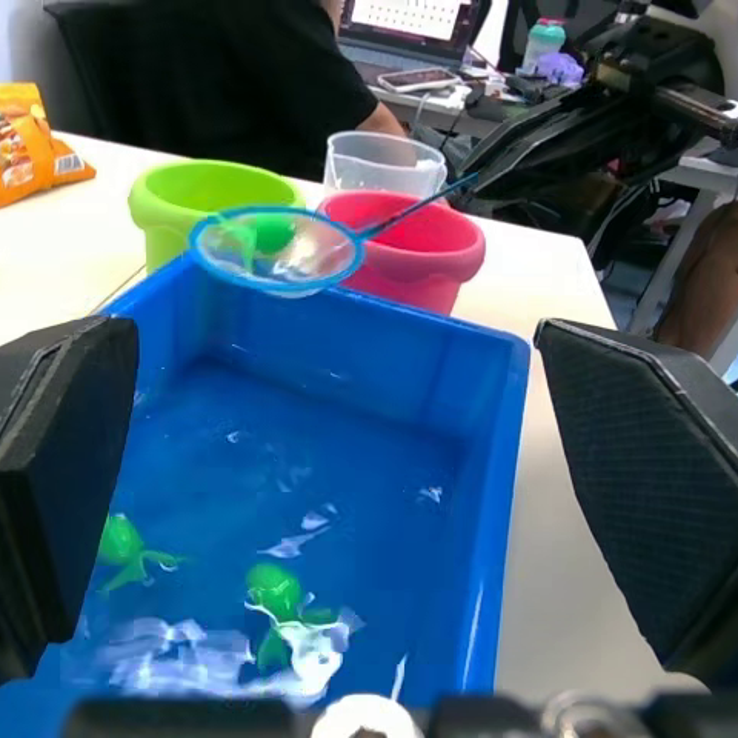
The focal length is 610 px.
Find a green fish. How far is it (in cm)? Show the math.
Pixel: (123, 546)
Edges: (108, 593), (143, 543)
Size in pixels = sqrt((143 - 108)**2 + (593 - 543)**2) = 61 px
Physical size ~ 2.4 cm
Depth = focal length * physical size / size in pixels = 610 * 2.4 / 61 = 24.0 cm
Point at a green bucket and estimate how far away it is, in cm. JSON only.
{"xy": [232, 188], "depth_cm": 45.7}
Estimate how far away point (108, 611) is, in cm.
22.6
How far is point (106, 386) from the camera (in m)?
0.080
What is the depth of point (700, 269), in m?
1.312
